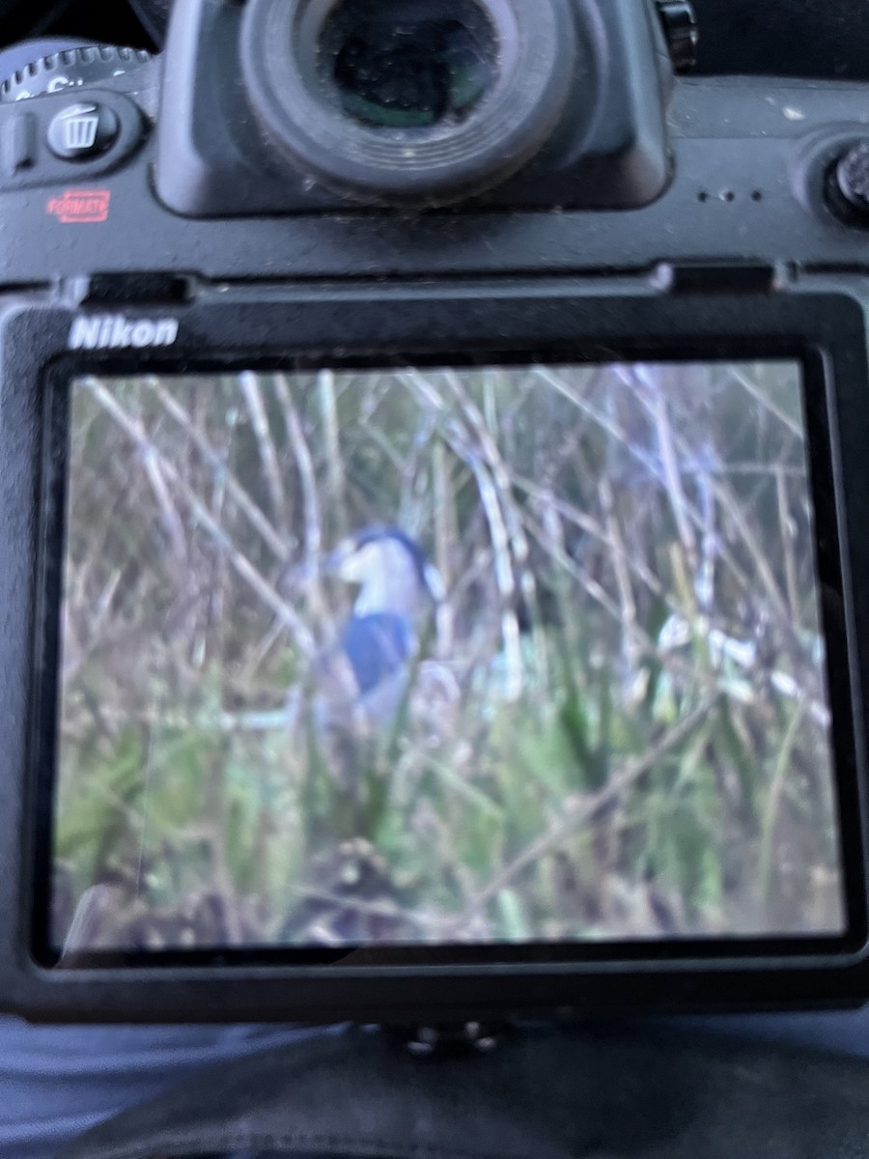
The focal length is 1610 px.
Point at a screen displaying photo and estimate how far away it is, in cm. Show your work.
Position in the image: (439, 663)
Endpoints: (63, 668), (822, 651)
Apparent size = sqrt((822 - 63)^2 + (668 - 651)^2) = 759 px
Physical size ≈ 6.5 cm
Depth = focal length * physical size / apparent size = 1610 * 6.5 / 759 = 13.8 cm
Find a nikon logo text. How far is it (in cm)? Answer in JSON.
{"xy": [122, 332], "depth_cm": 14.2}
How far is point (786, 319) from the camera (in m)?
0.142
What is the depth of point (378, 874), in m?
0.137
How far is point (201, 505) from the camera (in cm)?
14.0
